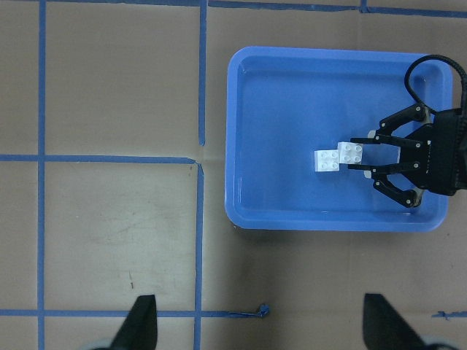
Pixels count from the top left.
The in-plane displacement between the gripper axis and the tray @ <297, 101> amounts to 8.0 cm to the right and 13.1 cm up.
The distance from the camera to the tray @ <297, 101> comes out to 52.3 cm.
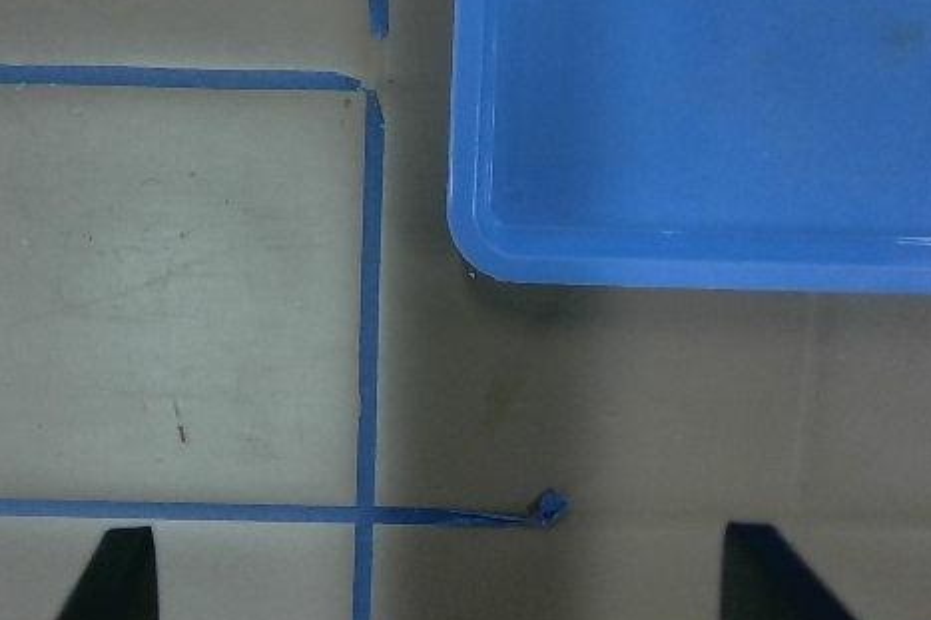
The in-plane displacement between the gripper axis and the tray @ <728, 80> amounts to 17.1 cm to the right and 8.4 cm up.
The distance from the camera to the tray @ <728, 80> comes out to 48.3 cm.
